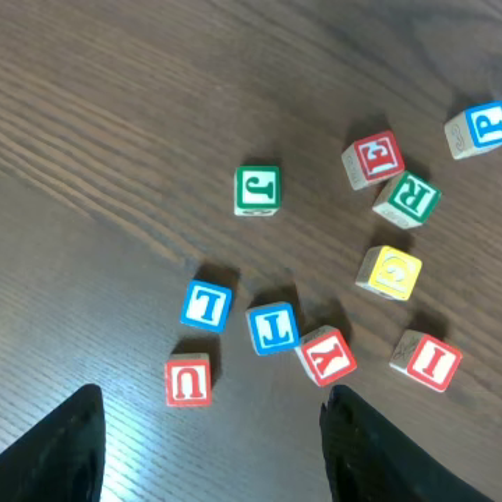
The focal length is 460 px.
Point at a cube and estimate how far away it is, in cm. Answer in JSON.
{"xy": [480, 127], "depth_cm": 32.0}
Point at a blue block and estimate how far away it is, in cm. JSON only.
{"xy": [208, 299], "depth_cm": 31.0}
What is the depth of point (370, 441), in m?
0.07
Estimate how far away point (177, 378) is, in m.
0.31
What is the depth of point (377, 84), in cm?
35.3
